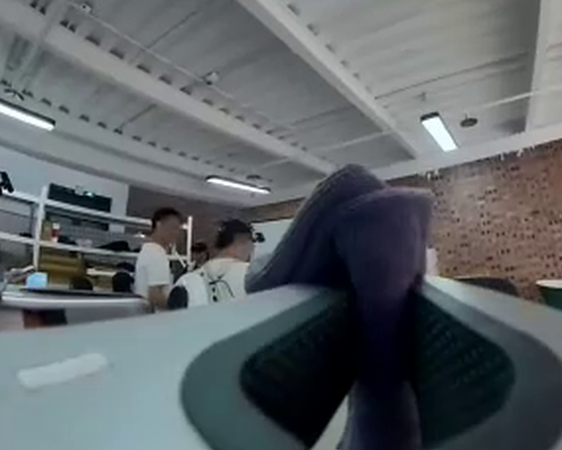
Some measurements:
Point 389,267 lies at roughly 0.09 m from the camera.
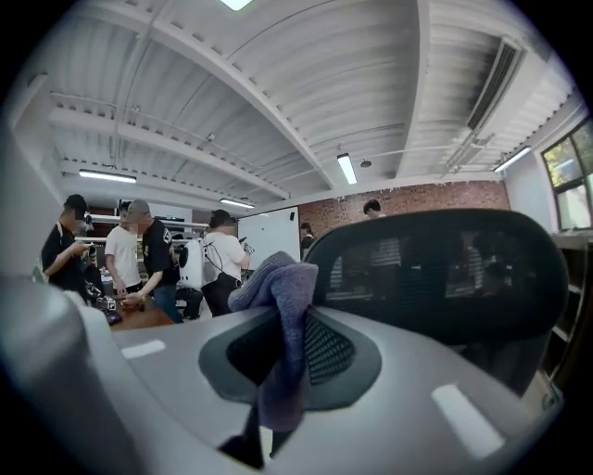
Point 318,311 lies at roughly 0.08 m from the camera.
